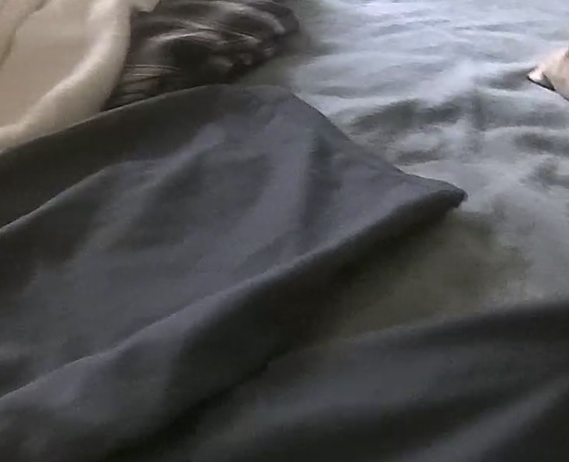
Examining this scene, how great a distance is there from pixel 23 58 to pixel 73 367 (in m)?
0.327

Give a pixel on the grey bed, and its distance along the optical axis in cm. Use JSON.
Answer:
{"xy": [525, 175], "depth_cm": 36.1}

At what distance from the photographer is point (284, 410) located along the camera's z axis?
216mm

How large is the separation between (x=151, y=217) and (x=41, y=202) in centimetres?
7.7

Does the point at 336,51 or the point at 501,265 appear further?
the point at 336,51

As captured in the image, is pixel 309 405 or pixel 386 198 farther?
pixel 386 198

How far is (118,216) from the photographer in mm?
333

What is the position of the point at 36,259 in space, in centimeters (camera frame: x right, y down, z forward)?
(-13.7, 1.1, 30.2)

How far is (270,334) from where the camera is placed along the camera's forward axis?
24.9 cm

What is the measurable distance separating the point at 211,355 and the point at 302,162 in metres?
0.164

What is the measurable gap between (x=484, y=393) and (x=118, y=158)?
273 mm

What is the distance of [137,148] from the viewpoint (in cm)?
38.4

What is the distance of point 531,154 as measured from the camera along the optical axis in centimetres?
38.2

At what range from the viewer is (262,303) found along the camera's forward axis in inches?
10.09

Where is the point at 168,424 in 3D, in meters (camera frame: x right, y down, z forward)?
(-0.046, 0.074, 0.216)

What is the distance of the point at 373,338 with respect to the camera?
242 millimetres

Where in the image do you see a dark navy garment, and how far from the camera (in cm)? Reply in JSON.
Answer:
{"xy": [143, 269], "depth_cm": 29.5}

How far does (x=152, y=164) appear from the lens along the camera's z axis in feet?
1.223
